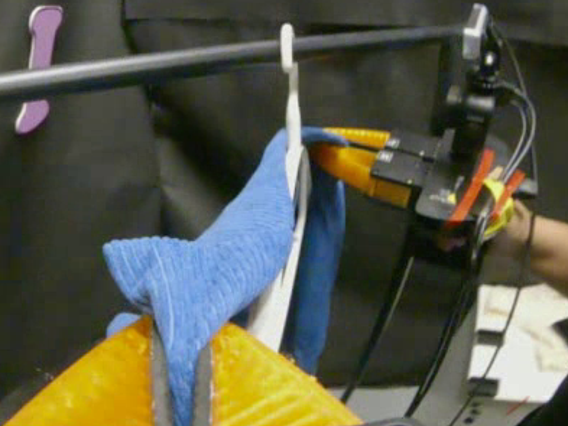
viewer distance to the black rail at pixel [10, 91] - 161 mm
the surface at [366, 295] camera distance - 1305 mm
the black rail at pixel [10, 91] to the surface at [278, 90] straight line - 823 mm
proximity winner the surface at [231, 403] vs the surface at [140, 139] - The surface at [231, 403]
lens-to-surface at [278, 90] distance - 942 mm
